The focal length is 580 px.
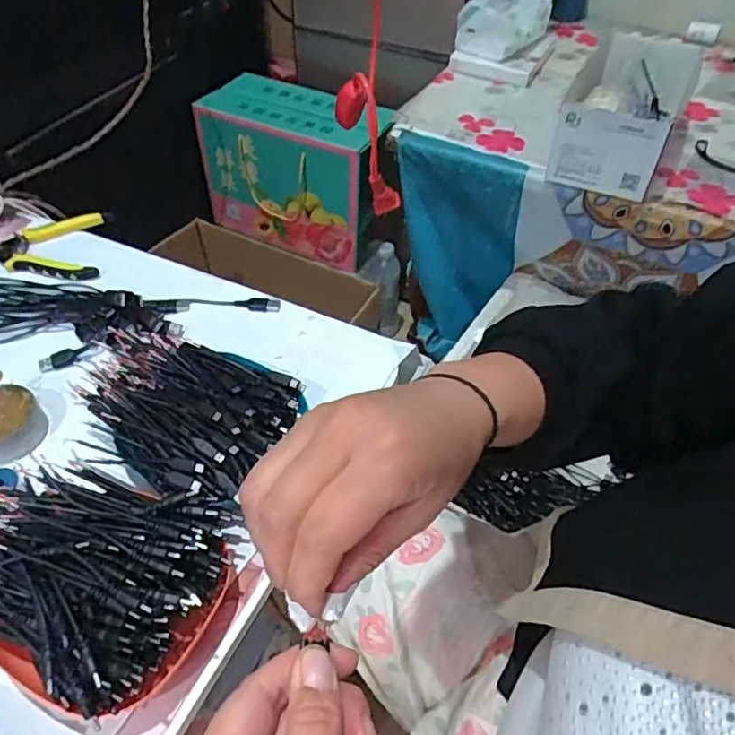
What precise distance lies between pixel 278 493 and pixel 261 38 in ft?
3.58

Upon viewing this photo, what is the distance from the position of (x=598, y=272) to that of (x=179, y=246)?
665mm

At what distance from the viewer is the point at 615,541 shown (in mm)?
352

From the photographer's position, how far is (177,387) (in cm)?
46.6

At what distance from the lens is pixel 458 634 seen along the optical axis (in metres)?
0.46

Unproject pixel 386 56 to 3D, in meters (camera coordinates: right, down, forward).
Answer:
(0.031, -0.511, 0.997)

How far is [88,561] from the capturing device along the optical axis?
345 millimetres

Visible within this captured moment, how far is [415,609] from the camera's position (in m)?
0.47

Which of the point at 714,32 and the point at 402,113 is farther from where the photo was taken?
the point at 714,32

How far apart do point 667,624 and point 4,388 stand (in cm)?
51.3

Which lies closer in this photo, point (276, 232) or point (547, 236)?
point (547, 236)

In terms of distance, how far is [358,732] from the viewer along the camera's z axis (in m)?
0.21

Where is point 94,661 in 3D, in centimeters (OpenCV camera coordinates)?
(-15.4, 16.7, 31.9)

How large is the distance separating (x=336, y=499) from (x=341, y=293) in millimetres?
724

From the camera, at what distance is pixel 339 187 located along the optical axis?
978 mm

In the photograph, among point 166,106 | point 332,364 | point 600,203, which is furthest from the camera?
point 166,106

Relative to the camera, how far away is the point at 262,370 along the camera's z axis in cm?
50.7

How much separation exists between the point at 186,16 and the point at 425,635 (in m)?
0.99

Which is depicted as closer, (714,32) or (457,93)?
(457,93)

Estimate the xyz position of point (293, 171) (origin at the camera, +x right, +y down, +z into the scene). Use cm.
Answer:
(-12.4, -32.5, 99.4)

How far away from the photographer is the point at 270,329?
584 millimetres

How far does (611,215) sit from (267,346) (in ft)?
1.55

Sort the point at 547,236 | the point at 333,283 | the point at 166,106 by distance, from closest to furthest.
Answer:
the point at 547,236
the point at 333,283
the point at 166,106
